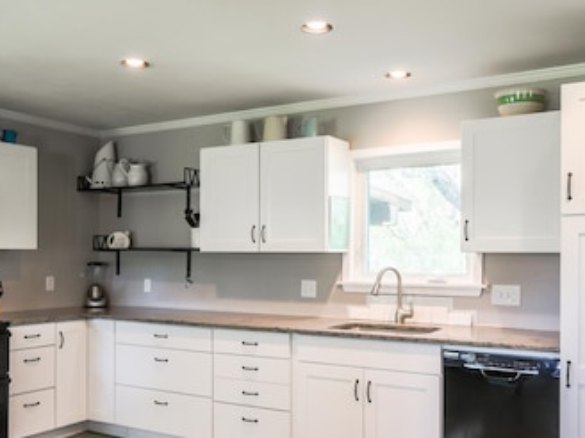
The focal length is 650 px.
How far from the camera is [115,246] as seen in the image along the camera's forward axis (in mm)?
5140

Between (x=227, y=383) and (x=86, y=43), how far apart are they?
2.12 m

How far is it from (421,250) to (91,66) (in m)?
2.24

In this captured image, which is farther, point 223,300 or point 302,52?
point 223,300

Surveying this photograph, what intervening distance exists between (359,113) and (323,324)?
4.68ft

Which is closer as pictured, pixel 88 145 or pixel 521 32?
pixel 521 32

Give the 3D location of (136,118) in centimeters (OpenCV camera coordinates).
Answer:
(-120, -77, 507)

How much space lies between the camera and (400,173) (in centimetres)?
422

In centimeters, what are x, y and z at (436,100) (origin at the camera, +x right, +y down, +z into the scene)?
(89, -73, 400)

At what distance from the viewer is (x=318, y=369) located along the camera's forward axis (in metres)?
3.65

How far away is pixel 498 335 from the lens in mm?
3347

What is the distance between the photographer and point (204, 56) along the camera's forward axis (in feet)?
11.5

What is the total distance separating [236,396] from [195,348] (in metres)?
0.42

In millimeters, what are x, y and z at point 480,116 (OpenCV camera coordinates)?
(1123, -608, 3837)

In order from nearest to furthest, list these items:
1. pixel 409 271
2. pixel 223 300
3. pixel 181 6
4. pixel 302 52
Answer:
pixel 181 6 → pixel 302 52 → pixel 409 271 → pixel 223 300

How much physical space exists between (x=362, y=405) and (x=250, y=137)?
6.62 feet

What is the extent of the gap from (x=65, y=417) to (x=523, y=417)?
3.07 m

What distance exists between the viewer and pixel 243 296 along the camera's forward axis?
477cm

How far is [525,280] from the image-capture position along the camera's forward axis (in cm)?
362

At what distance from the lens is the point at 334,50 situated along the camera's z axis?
11.0 feet

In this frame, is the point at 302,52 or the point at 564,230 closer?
the point at 564,230

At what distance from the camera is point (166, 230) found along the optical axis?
16.9ft

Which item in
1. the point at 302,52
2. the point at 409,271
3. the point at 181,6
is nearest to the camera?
the point at 181,6
